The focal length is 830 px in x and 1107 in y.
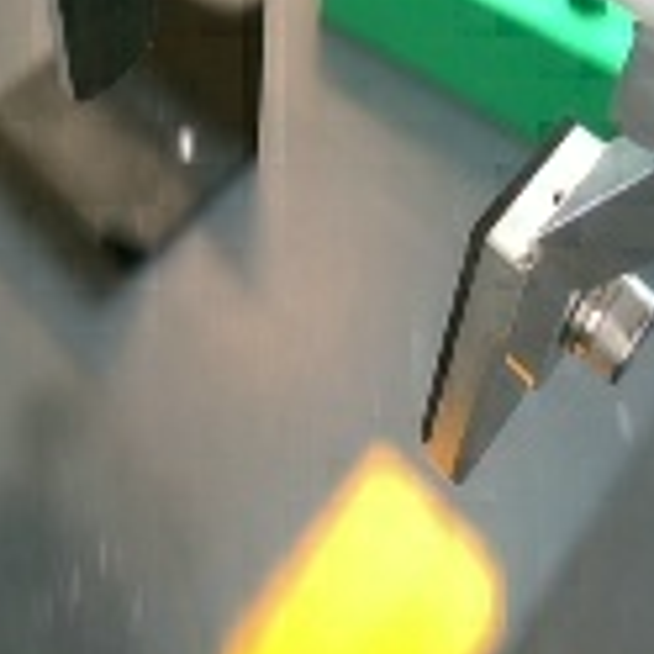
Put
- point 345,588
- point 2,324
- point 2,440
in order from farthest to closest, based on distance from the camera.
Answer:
point 2,324
point 2,440
point 345,588

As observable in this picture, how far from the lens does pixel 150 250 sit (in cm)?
38.9

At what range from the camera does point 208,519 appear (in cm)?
32.9

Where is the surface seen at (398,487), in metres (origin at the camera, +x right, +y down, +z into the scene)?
(0.014, 0.024, 0.168)

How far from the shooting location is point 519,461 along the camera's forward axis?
36.0cm

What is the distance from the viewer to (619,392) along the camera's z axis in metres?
0.39

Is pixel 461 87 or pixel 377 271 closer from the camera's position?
pixel 377 271

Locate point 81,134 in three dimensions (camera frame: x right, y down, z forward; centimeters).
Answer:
(-12.7, -7.5, 41.7)

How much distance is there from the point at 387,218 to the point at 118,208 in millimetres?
134

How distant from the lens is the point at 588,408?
1.240 feet

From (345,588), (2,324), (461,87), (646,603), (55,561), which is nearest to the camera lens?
(345,588)

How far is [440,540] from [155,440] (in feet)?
0.67

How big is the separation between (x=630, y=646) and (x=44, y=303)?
0.26 m

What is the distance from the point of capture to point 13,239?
388mm

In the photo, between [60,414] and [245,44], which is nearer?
[60,414]

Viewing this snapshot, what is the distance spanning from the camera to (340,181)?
43.0cm

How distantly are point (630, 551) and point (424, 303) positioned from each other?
127 millimetres

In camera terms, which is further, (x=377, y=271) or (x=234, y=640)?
(x=377, y=271)

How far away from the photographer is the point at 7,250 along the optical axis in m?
0.39

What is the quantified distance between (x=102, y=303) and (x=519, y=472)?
19.4cm

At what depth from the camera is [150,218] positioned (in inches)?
15.46

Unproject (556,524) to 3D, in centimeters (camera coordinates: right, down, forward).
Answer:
(9.3, 6.1, 34.8)

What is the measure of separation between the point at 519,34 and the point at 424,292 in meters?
0.12
